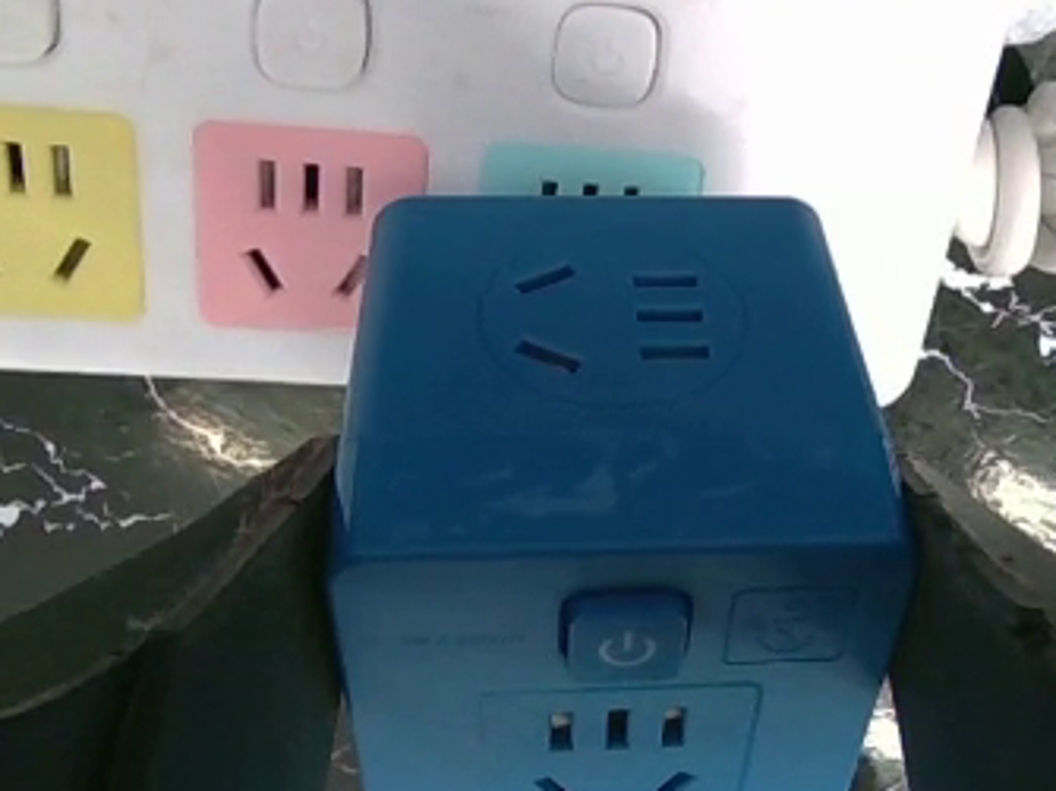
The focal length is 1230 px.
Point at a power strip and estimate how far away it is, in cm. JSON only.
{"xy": [1, 99], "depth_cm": 17.0}
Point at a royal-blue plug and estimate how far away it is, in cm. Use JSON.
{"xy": [619, 587], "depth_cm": 12.0}
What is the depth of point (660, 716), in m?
0.132
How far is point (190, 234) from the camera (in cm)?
18.4
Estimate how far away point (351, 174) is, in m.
0.183
